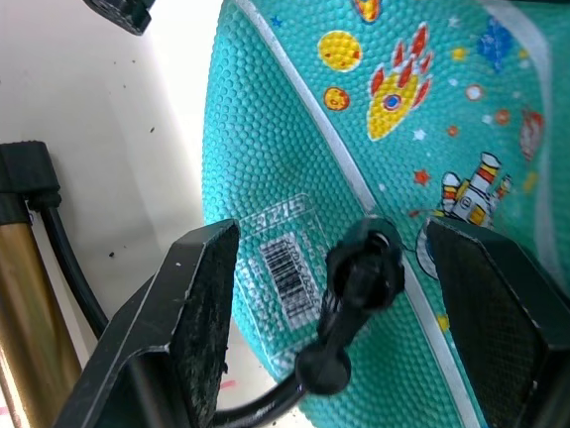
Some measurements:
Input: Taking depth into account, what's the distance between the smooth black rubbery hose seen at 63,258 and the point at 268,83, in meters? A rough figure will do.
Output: ~0.14 meters
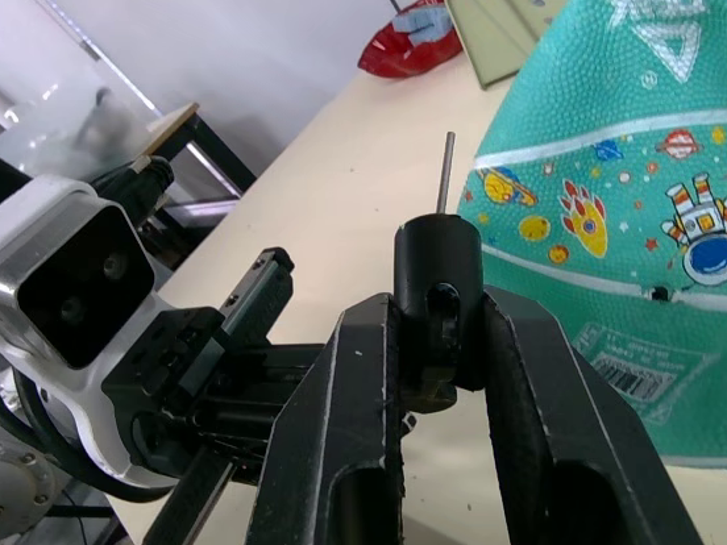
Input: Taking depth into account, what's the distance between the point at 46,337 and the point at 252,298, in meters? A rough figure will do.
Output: ~0.07 meters
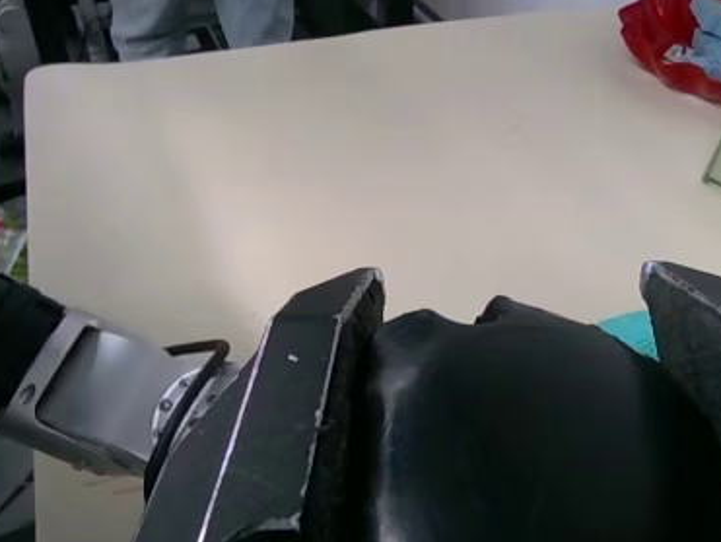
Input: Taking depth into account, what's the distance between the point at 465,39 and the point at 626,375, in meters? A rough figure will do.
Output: ~0.79 meters
